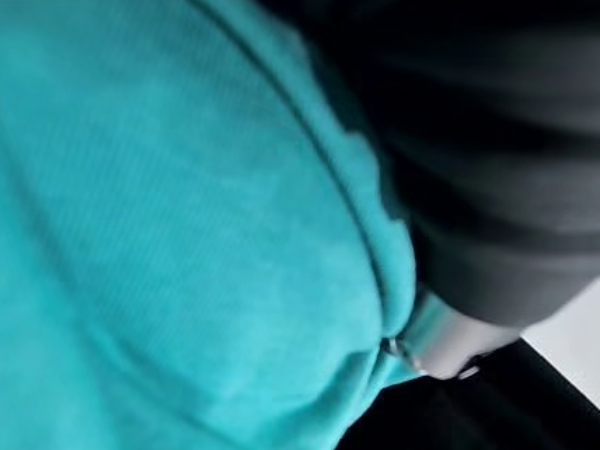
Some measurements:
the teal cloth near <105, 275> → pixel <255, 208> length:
3 cm.
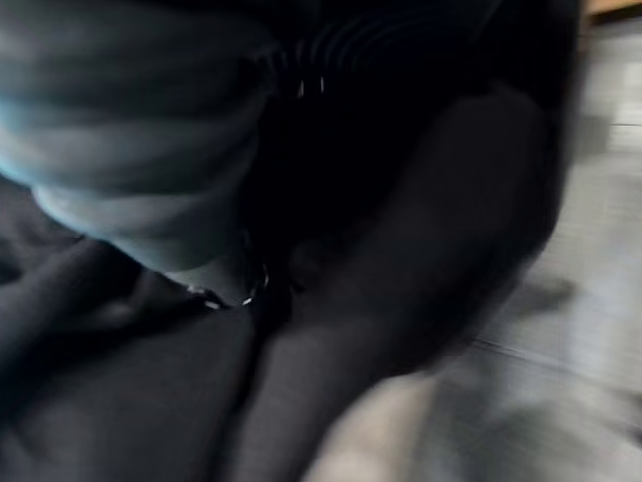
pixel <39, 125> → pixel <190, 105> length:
3 cm.
